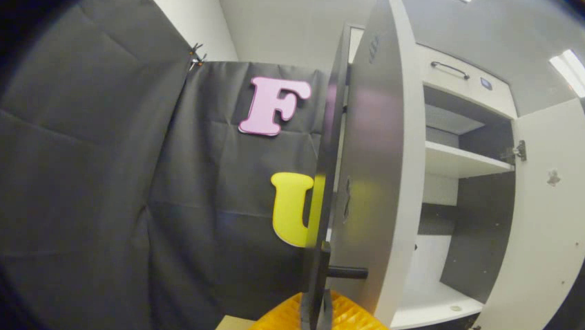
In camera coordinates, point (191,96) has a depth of 0.865 m.
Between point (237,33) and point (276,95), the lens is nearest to point (276,95).
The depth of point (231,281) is 0.682 m.
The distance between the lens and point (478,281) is 0.372 m.
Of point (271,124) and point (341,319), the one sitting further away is point (271,124).
